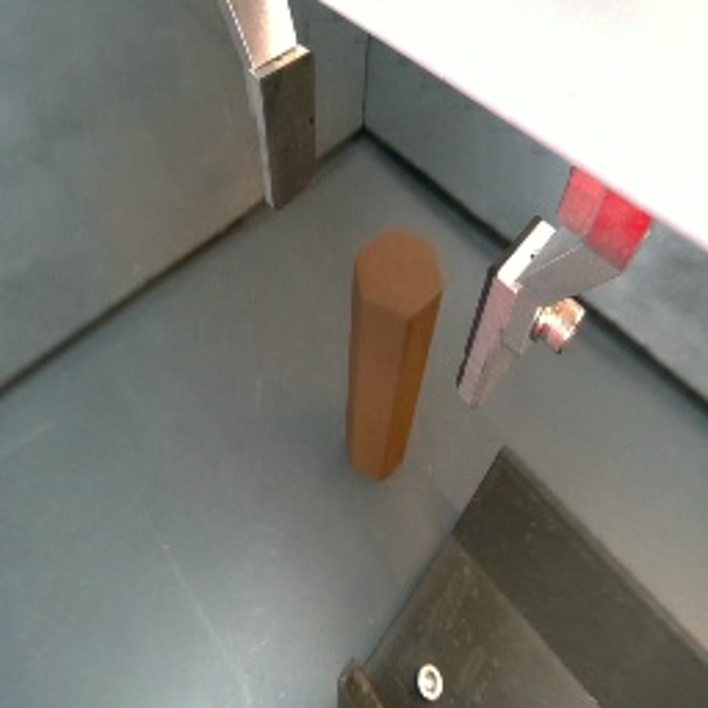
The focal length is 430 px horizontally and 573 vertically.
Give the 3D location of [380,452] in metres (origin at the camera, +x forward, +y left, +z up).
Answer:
(0.202, -0.016, -0.033)

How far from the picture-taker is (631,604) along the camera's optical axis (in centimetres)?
16.7

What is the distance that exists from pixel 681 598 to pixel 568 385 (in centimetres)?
9.3

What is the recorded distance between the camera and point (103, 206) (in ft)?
0.834

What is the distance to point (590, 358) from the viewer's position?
26.3 centimetres

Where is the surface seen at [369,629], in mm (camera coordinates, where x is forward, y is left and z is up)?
(192, -11, -91)

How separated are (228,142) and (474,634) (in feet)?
0.860

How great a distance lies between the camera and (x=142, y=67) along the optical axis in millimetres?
260

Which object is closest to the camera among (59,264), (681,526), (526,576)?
(526,576)

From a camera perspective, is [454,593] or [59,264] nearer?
[454,593]

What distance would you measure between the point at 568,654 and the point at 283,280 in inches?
8.43

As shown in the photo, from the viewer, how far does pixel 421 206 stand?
322 mm

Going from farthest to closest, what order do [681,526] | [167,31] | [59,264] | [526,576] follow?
[167,31], [59,264], [681,526], [526,576]

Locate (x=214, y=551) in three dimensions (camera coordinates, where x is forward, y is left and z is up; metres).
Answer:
(0.205, 0.063, -0.070)

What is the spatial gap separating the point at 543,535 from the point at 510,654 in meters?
0.040

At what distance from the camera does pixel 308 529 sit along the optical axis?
212 mm

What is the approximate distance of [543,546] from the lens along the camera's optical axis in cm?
18.4

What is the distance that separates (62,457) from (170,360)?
0.066m

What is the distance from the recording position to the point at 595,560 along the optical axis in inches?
6.84

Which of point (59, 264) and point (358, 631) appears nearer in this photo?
point (358, 631)

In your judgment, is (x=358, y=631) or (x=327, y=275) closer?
(x=358, y=631)

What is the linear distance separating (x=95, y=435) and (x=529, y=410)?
23.9 centimetres

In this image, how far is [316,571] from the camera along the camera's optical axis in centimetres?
20.3
